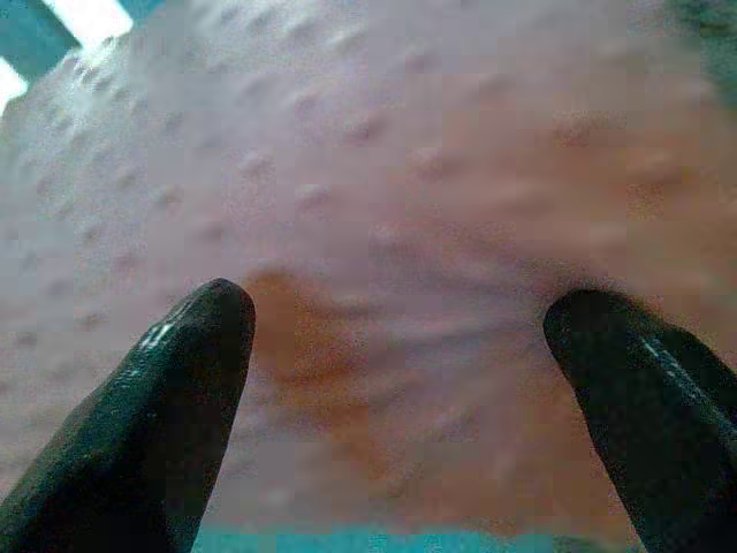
What's the depth of the spot at pixel <403, 115> in this frame?
Answer: 9.9 centimetres
How far is it from the spot at pixel <691, 338> over to the spot at pixel <372, 311>?
Answer: 5.7 centimetres
What is the distance between the camera and the spot at pixel <415, 60>?
Answer: 10.0 centimetres
Any idea how far the spot at pixel <334, 143> is from the spot at pixel <647, 323>?
Answer: 7.1 centimetres
